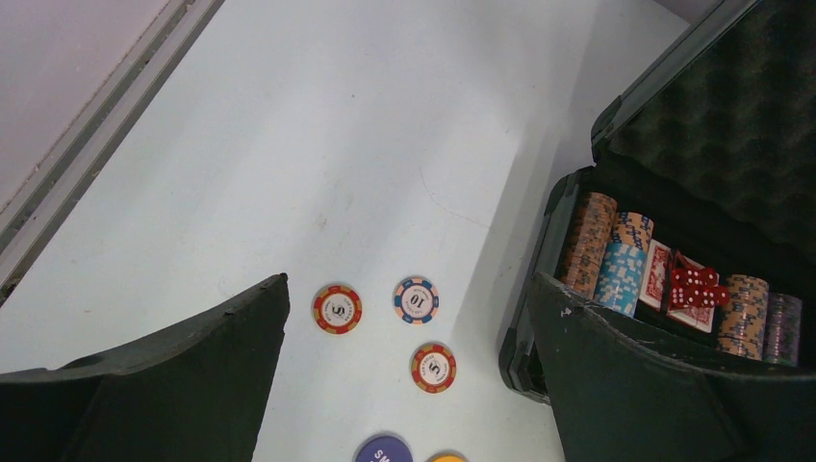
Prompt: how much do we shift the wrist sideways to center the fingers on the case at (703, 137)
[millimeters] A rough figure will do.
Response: It's 254 millimetres to the right.

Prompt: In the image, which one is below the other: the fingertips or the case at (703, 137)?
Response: In the image, the fingertips are below the case at (703, 137).

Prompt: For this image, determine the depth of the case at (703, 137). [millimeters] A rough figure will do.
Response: Approximately 352 millimetres.

